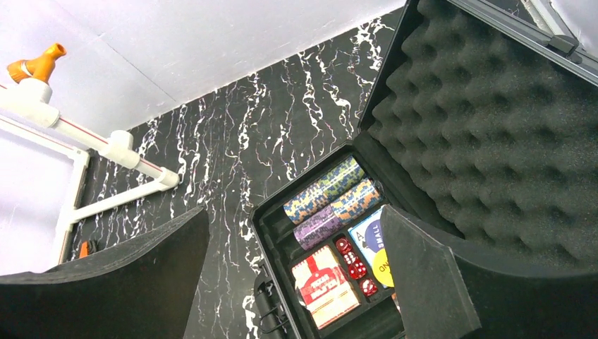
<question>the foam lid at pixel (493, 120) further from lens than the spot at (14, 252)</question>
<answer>No</answer>
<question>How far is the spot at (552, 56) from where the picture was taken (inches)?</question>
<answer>Depth: 8.8 inches.</answer>
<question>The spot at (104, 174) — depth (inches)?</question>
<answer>Approximately 32.6 inches.</answer>
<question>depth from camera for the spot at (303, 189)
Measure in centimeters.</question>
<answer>The spot at (303, 189) sits about 48.7 centimeters away.</answer>
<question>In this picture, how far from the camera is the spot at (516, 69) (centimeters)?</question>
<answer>Around 26.2 centimeters.</answer>
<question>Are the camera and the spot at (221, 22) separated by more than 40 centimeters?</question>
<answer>Yes</answer>
